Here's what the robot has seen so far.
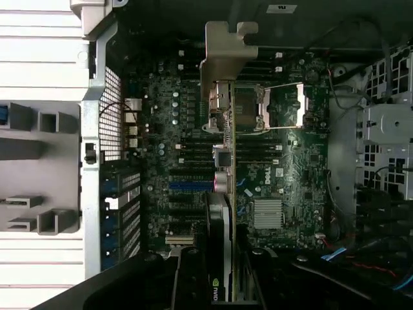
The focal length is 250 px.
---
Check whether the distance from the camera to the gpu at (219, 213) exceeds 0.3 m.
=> No.
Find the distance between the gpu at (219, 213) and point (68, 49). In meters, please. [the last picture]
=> About 0.400 m.
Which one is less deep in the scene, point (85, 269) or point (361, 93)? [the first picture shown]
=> Point (85, 269).
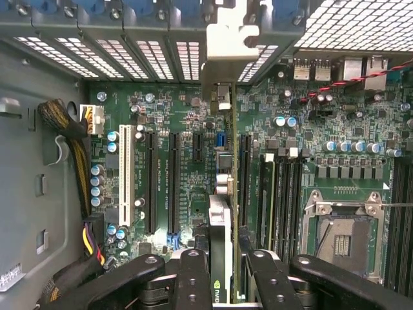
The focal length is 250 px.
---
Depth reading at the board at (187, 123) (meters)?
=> About 0.224 m.
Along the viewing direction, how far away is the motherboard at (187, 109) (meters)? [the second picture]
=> About 0.223 m.
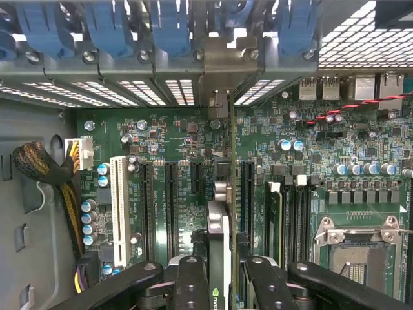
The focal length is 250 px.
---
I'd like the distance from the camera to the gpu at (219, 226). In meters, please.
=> About 0.137 m.
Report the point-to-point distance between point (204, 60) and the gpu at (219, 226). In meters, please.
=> About 0.085 m.
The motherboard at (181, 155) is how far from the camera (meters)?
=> About 0.205 m.
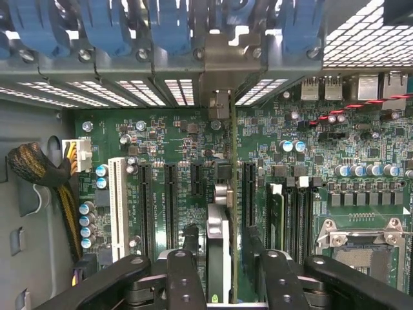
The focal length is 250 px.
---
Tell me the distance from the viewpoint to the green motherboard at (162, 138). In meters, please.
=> About 0.200 m.
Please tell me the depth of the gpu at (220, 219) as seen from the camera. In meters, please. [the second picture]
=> About 0.138 m.
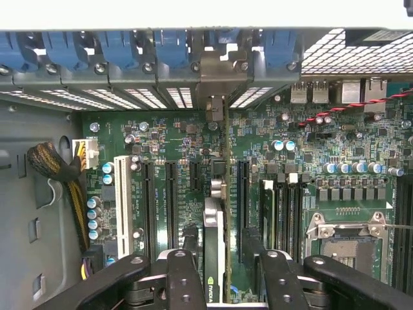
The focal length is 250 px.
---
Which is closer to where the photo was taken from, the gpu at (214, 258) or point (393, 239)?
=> The gpu at (214, 258).
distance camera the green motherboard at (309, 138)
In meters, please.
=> About 0.219 m.
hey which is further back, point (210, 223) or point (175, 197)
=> Point (175, 197).
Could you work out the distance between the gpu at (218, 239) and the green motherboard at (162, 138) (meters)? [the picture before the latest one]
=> About 0.099 m.
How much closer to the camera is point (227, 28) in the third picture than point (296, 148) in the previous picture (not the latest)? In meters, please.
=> 0.108 m.
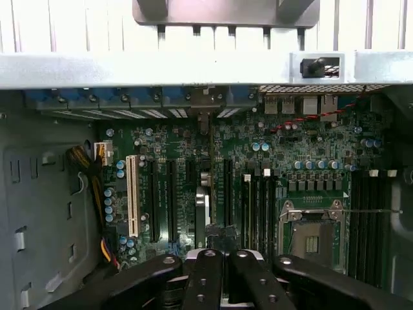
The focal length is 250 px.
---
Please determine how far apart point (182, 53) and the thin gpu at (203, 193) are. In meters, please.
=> About 0.124 m.
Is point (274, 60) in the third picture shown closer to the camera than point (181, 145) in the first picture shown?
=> Yes.
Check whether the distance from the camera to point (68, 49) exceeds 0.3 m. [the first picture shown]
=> Yes.
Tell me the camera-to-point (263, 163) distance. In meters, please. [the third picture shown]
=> About 0.207 m.
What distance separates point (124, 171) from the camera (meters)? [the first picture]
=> About 0.306 m.
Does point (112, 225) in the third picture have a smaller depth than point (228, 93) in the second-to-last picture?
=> No.
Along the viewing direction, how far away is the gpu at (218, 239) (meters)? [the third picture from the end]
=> About 0.131 m.
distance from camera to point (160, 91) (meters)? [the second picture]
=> About 0.221 m.
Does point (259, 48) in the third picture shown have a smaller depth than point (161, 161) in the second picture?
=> Yes.
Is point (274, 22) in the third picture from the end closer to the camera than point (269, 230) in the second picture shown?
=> Yes.
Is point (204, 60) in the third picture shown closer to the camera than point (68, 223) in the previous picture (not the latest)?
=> Yes.
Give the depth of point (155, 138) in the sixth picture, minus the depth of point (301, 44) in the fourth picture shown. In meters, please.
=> 0.189 m.
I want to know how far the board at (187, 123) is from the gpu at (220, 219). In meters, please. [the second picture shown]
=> About 0.109 m.
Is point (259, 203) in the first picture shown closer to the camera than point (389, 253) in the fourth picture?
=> No.
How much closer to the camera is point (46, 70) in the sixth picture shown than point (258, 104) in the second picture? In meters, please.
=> 0.104 m.
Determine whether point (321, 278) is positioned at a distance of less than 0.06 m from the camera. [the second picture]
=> No.
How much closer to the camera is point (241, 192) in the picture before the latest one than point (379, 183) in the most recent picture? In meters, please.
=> 0.063 m.
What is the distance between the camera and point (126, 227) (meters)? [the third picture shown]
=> About 0.201 m.
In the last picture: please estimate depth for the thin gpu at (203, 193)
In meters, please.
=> About 0.216 m.
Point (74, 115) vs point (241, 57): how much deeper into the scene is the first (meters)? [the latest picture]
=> About 0.082 m.
